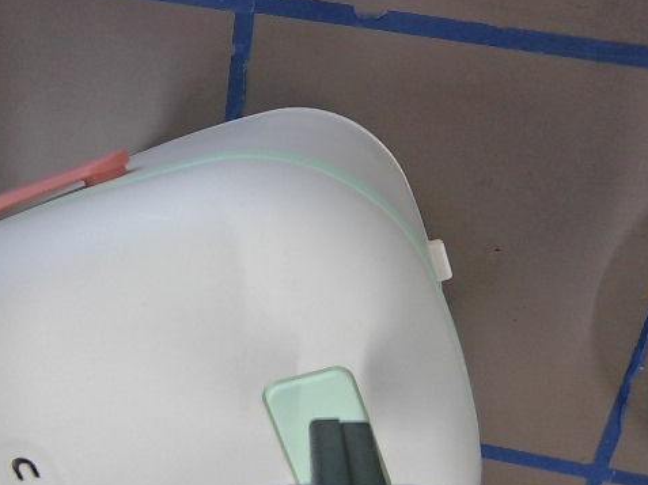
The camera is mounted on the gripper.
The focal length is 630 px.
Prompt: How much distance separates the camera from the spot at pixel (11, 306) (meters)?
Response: Around 0.174 m.

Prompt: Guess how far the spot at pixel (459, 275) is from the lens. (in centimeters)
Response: Around 35.2 cm.

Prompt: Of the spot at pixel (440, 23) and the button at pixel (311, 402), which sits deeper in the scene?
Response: The spot at pixel (440, 23).

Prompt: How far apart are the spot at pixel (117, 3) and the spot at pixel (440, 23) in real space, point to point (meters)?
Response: Around 0.165 m.

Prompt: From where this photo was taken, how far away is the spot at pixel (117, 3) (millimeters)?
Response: Around 318 mm.

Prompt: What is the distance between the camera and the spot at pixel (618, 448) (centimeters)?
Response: Around 38.0 cm.

